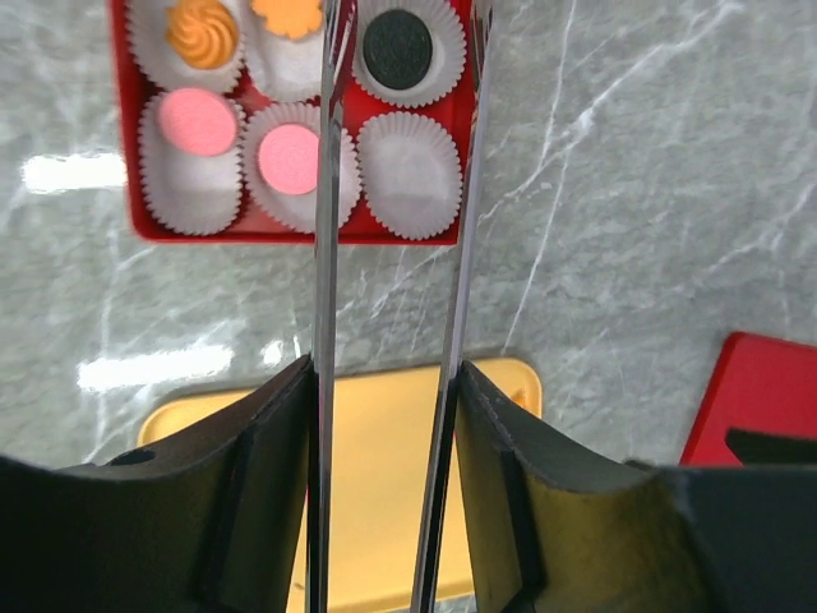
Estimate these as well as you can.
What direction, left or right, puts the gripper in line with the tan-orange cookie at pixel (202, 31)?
Left.
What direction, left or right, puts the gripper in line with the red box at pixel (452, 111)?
Right.
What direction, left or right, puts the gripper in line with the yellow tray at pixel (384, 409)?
Left.
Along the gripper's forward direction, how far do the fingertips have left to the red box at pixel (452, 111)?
23.7 cm.
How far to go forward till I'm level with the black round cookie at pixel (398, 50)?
24.6 cm.
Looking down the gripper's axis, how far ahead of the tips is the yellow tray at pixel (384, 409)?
10.9 cm.
